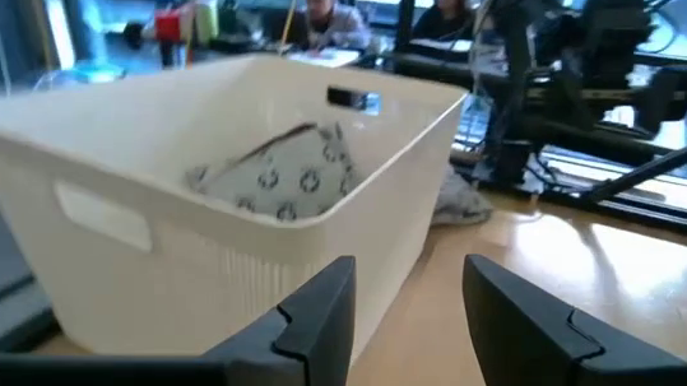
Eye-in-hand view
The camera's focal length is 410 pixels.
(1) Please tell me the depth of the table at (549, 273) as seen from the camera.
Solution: I'd say 21.0 in.
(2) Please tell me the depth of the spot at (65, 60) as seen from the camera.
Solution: I'd say 156.7 in.
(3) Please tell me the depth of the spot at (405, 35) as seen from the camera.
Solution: I'd say 45.1 in.
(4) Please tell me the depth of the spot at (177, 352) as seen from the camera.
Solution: I'd say 11.4 in.
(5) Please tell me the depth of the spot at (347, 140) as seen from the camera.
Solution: I'd say 20.8 in.
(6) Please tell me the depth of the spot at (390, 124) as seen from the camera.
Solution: I'd say 19.5 in.
